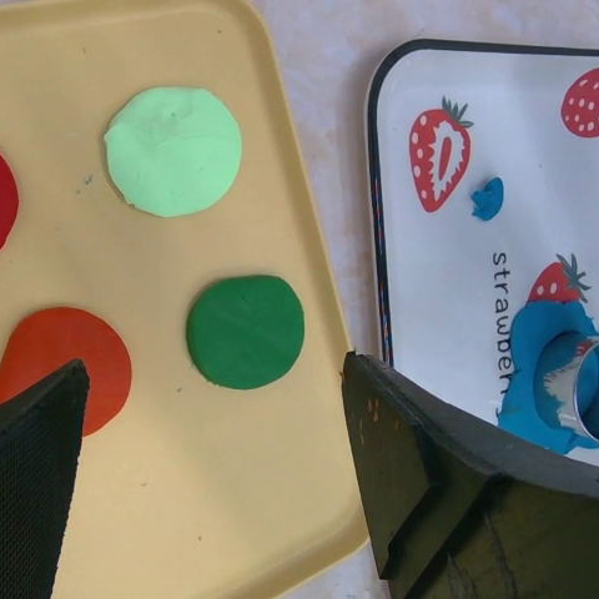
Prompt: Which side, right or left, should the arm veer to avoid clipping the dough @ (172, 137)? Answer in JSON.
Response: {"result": "right"}

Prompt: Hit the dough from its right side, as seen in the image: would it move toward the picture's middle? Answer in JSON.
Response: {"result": "no"}

